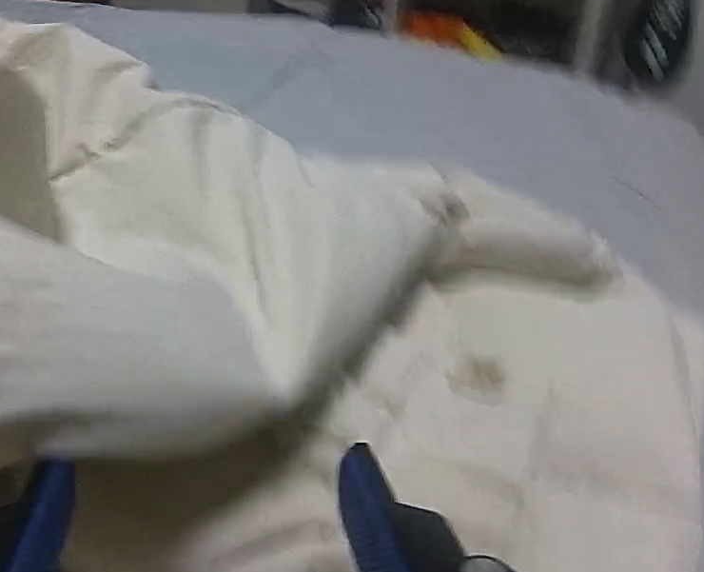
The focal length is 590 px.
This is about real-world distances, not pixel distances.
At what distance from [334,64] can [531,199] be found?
14.45 inches

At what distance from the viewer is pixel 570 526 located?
0.606ft

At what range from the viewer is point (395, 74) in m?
0.733

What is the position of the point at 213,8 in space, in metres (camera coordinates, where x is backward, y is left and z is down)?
(-1.470, 0.346, -0.777)

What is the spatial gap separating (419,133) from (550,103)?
0.276 meters

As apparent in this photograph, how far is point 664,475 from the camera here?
204 mm

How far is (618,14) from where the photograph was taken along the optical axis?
1584 mm

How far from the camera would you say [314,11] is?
1.721 m

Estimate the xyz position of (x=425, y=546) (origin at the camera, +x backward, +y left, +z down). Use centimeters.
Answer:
(-8.7, -1.3, 4.1)

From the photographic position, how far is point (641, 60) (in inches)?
64.29

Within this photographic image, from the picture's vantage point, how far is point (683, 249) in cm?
48.1

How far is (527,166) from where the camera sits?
55.7cm

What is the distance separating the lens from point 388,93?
0.667 m

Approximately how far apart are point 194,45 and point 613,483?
0.767m

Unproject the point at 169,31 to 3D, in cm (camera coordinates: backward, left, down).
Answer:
(-82.1, 26.4, -40.0)
